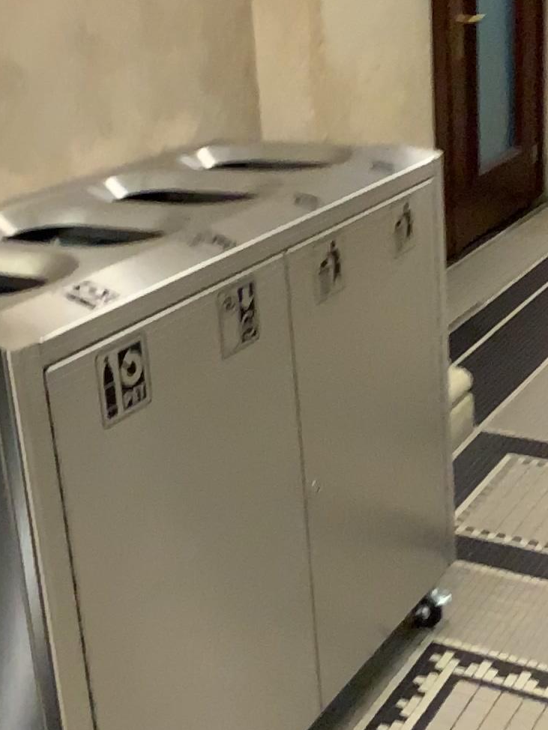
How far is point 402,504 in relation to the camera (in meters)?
2.30

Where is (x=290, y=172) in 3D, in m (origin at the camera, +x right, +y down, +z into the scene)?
(0.03, -0.37, 2.30)

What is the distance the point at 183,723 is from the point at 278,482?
1.29 feet

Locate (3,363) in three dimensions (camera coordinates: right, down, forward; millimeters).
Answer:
(-311, -2, 1382)

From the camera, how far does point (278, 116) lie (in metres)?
2.69

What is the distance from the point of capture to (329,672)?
2169 millimetres

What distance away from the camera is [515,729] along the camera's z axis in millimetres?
2213

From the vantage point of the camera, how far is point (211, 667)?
5.94 feet

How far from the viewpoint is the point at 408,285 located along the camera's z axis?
2212 millimetres

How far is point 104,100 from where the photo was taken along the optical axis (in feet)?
7.62

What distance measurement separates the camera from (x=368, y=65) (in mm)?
2884

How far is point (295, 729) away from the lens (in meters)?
2.12

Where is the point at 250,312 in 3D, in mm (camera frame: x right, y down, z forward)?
(-34, -77, 1777)
